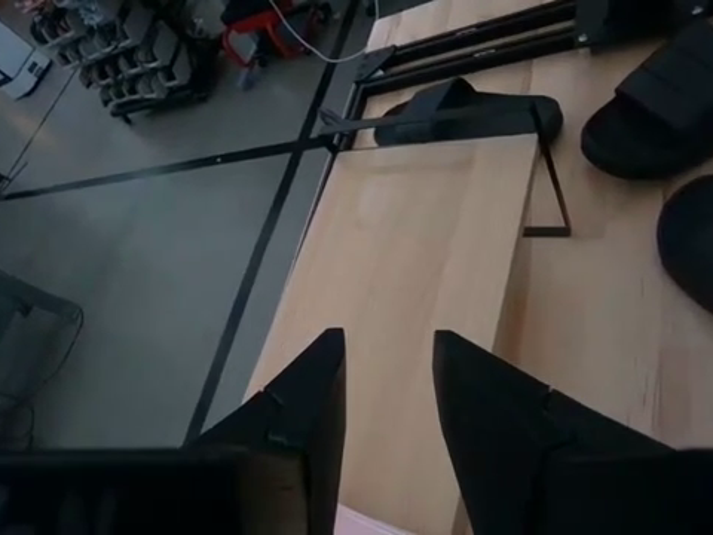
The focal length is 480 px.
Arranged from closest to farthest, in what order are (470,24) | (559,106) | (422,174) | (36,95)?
(422,174) → (559,106) → (470,24) → (36,95)

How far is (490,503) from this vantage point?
0.249ft

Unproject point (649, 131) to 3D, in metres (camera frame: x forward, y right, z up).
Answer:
(0.458, 0.278, 0.129)

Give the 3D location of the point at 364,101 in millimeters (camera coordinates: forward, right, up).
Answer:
(743, 12, 255)

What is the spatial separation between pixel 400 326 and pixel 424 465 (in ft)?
0.34

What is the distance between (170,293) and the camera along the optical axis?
2.19 metres

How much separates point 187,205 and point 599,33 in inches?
87.72

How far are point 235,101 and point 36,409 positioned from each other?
189.4 centimetres

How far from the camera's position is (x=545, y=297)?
46.9 cm

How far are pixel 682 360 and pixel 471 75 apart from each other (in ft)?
1.49

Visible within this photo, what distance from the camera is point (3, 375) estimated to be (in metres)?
2.34

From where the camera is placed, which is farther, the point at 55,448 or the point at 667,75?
the point at 55,448

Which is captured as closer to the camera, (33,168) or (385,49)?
(385,49)

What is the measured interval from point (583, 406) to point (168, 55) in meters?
3.04

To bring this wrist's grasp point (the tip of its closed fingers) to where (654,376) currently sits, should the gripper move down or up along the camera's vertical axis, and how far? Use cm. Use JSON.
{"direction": "down", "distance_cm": 6.9}

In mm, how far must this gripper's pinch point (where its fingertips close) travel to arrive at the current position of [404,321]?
261

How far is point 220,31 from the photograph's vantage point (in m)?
2.64

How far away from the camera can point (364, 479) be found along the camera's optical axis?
0.32 metres

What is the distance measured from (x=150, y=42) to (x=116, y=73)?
435mm

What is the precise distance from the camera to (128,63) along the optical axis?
2.77 meters

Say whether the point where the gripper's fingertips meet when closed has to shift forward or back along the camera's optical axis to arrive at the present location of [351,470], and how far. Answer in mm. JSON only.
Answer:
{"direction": "forward", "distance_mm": 217}

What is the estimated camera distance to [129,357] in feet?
6.92

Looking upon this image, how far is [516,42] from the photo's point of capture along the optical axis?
0.64m

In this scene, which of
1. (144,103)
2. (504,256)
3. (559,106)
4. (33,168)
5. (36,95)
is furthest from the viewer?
(36,95)

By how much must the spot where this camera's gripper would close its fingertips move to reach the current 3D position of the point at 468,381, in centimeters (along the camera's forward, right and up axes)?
(-2.6, 1.2, 0.1)

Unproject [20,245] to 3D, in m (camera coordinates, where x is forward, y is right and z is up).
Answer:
(3.281, -2.349, 0.150)

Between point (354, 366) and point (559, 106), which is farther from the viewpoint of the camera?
point (559, 106)
